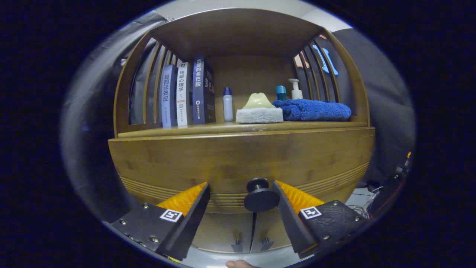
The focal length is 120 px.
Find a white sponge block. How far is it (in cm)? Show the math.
Location: (251, 115)
Opposite edges: (236, 116), (282, 114)
Apparent size = √((282 − 236)² + (116 − 114)²) = 46 px
Real size ≈ 6.9 cm
Distance = focal length × real size / apparent size = 120 × 6.9 / 46 = 18.0 cm
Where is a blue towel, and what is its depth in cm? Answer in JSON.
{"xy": [301, 110], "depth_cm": 20.8}
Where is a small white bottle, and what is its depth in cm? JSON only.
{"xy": [227, 92], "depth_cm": 39.7}
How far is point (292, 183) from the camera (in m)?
0.158
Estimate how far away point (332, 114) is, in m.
0.199
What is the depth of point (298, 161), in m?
0.150
